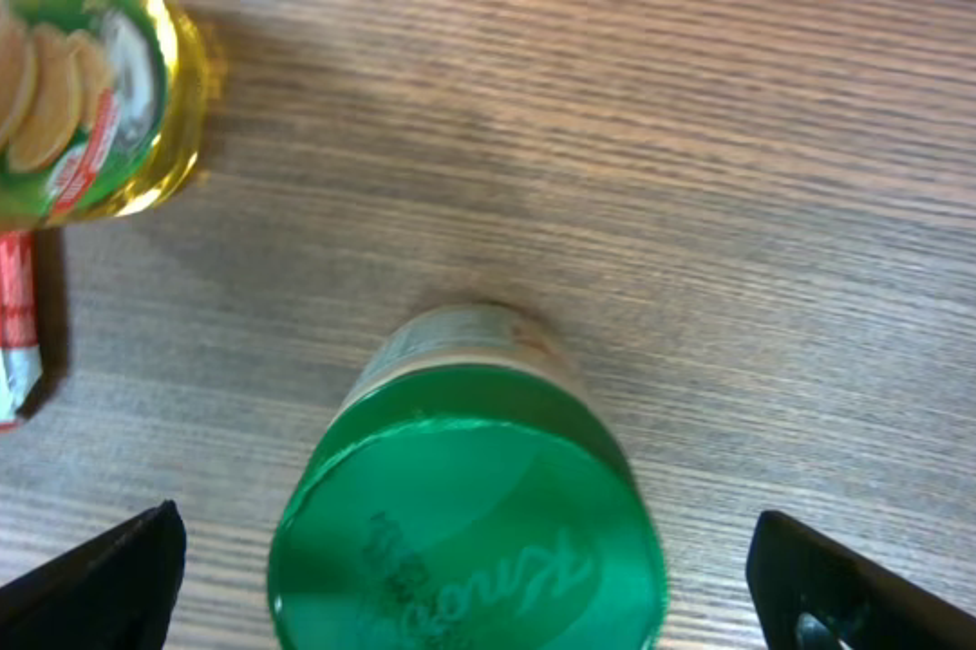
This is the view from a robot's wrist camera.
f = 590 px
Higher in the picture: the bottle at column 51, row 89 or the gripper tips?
the bottle at column 51, row 89
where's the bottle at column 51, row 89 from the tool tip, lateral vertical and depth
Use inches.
left by 2.9; up by 2.6; forward by 1.6
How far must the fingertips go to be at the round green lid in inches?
0.2
